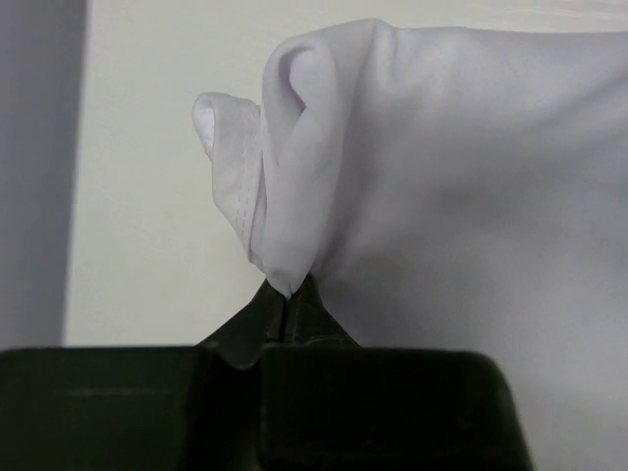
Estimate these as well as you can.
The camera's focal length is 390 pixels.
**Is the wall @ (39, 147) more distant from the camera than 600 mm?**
Nope

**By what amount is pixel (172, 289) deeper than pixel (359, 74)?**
About 84 mm.

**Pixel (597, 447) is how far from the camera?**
I'd say 145 mm.

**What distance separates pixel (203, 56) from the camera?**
Maybe 190 mm.

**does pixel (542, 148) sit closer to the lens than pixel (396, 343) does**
Yep

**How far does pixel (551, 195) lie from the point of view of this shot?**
I'd say 142 mm.

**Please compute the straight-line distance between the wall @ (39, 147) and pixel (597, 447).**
Around 333 mm.

